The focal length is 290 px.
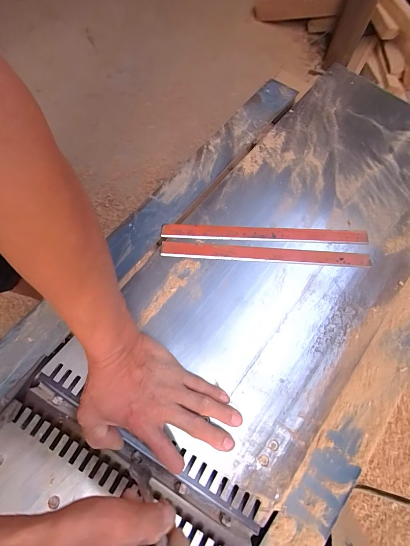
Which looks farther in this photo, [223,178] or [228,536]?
[223,178]

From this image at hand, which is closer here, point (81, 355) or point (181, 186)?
point (81, 355)

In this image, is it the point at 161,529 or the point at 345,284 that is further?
the point at 345,284

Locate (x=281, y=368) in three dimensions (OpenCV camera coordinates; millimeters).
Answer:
(99, 122, 365)

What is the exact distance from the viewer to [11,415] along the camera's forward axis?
340mm

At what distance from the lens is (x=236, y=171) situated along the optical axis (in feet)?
1.523

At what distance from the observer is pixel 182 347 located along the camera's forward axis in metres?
0.366

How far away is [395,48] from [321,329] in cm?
160.3

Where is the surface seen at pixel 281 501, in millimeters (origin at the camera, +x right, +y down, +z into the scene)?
(86, 255, 318)

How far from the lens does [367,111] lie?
50.7 cm

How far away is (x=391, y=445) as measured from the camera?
0.871 m

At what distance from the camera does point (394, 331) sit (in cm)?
38.9

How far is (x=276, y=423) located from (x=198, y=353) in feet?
0.411

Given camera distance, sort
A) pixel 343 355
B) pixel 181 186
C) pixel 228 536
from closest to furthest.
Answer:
pixel 228 536
pixel 343 355
pixel 181 186

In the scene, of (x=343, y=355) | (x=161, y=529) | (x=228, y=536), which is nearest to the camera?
(x=161, y=529)

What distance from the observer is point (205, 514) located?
0.316m

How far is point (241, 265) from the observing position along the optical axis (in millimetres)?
410

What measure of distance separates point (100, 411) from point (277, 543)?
23.9 cm

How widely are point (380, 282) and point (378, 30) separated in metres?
1.480

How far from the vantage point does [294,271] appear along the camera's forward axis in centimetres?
40.8

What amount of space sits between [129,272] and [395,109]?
54.0 cm

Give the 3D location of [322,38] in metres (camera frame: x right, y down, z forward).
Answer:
(0.664, -1.333, 1.619)

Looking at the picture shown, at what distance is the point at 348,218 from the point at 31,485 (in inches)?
21.08
